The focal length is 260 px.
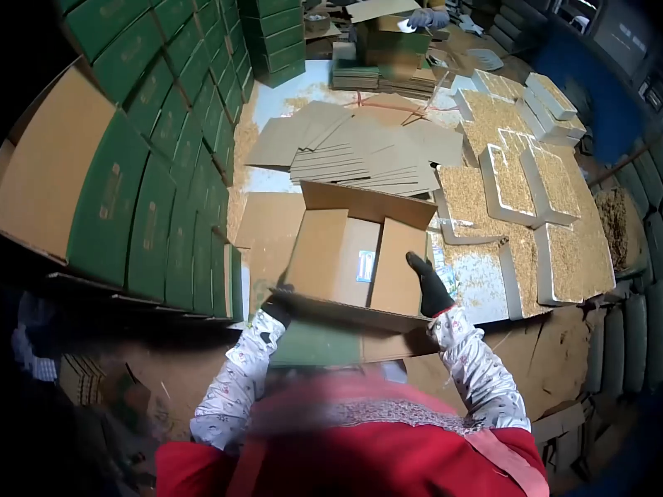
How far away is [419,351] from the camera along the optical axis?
1.864ft

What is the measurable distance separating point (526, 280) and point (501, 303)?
0.108m

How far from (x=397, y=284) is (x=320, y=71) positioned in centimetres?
106.6

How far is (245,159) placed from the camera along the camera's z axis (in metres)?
0.795

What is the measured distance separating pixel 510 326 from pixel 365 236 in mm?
1504

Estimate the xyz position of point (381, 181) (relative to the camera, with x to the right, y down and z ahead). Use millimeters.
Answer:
(145, -193, 709)

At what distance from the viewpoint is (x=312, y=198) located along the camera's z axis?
481mm

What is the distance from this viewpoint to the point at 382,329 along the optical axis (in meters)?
0.489

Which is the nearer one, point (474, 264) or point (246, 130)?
point (474, 264)

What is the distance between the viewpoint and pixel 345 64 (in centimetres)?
82.7

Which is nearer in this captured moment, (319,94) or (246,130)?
(246,130)

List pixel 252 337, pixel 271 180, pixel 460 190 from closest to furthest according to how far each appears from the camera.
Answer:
pixel 252 337 → pixel 460 190 → pixel 271 180

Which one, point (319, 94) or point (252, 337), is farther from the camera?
point (319, 94)

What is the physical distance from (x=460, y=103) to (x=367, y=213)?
2.941ft

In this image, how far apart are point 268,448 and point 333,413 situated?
0.292 feet

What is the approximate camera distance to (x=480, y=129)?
2.572 feet

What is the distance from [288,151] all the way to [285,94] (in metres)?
0.386

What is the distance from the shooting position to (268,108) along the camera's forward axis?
89.9 centimetres

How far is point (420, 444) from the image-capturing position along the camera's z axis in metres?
0.186

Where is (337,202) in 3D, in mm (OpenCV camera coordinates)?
(11, -86, 473)

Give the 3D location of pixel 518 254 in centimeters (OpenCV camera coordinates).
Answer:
(56.7, 2.1, 62.1)

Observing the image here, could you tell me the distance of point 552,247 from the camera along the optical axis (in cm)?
55.0

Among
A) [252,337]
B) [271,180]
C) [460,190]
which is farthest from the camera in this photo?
[271,180]
